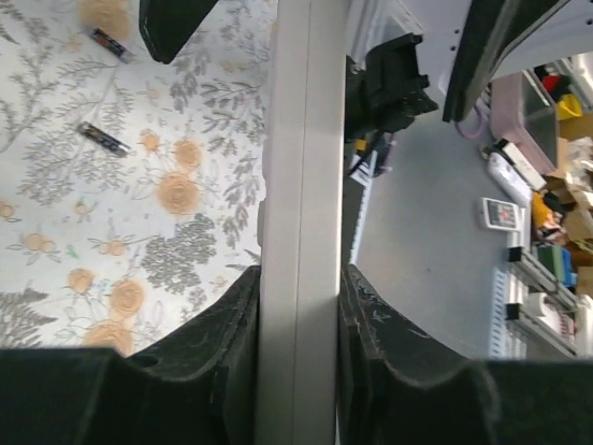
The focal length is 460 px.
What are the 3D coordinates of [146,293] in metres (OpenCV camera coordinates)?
(-0.128, 0.061, 0.400)

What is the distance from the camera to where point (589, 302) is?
0.95 m

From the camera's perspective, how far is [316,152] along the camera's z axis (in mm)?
117

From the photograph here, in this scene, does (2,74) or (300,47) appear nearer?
(300,47)

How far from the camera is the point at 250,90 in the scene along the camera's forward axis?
1.700 feet

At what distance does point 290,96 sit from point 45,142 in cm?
32.1

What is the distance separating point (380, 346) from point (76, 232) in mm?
347

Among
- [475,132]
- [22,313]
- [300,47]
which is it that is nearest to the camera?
[300,47]

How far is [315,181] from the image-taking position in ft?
0.38

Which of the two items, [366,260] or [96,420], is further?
[366,260]

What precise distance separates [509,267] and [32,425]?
90.9 cm

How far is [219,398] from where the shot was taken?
0.07 metres

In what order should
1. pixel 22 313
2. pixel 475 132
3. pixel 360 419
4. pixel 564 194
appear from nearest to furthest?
pixel 360 419 < pixel 22 313 < pixel 475 132 < pixel 564 194

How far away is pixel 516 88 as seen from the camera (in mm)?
899

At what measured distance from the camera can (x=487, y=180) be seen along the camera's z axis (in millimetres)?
844

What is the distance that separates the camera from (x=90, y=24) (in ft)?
1.35

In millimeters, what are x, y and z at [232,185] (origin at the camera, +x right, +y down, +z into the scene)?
(-65, -38, 479)

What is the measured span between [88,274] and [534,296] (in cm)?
78.1

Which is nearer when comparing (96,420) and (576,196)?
(96,420)

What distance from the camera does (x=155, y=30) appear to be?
131 mm

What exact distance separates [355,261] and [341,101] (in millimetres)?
464

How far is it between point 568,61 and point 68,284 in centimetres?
138.4

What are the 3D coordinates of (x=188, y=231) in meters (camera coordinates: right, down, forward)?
(-0.101, 0.008, 0.437)
